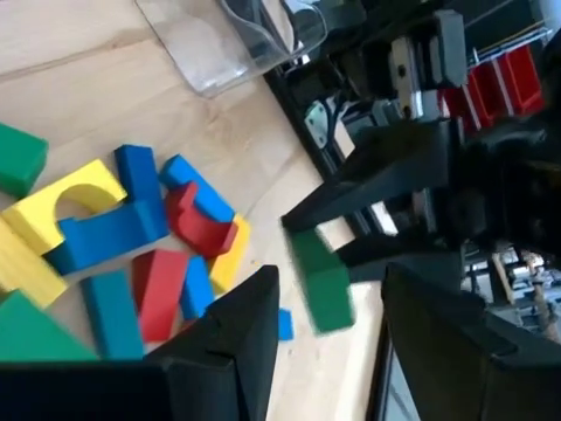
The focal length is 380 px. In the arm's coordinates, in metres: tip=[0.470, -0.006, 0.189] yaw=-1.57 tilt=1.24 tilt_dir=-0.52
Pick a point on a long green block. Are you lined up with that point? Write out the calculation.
Long green block: pixel (321, 269)
Spot straight below the gripper: (18, 364)
Gap right in the image ≈ 0.016 m
Gap up in the image ≈ 0.012 m
Image right, in the arm's axes = (cos(yaw), sin(yaw)) = (cos(-1.57), sin(-1.57)) = (0.001, -1.000)
Image up, in the arm's axes = (-sin(yaw), cos(yaw)) = (1.000, 0.001)
Move = gap right · image right + gap up · image up = 0.016 · (0.001, -1.000) + 0.012 · (1.000, 0.001) = (0.012, -0.016) m
Goal = tip + move = (0.470, -0.006) + (0.012, -0.016) = (0.482, -0.022) m
Distance to move = √(0.012² + (-0.016)²) = 0.02000 m
Lined up (within 0.02 m)? 0.02000 ≥ 0.02, so no
